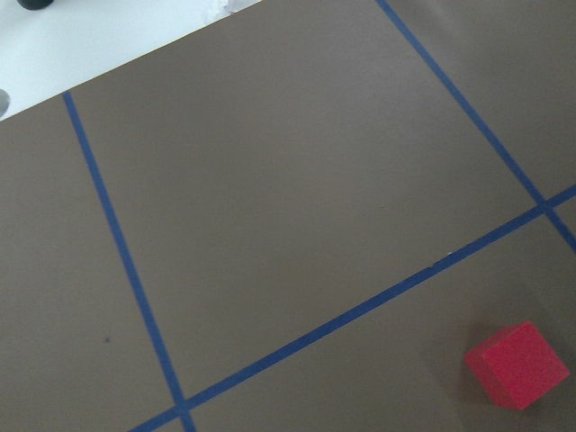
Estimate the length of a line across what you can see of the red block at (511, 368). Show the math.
True span ~ 6.6 cm
Opposite edges: (484, 388), (547, 344)
Span in the image = sqrt((547 - 484)**2 + (388 - 344)**2) = 77 px
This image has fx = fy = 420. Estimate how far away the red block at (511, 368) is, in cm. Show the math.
Depth = focal length * true span / span in the image = 420 * 6.6 / 77 = 36.0 cm
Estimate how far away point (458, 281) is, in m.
0.411
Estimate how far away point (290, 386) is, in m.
0.390
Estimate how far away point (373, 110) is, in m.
0.480
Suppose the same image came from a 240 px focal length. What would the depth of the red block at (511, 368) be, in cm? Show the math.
Depth = focal length * true span / span in the image = 240 * 6.6 / 77 = 20.6 cm
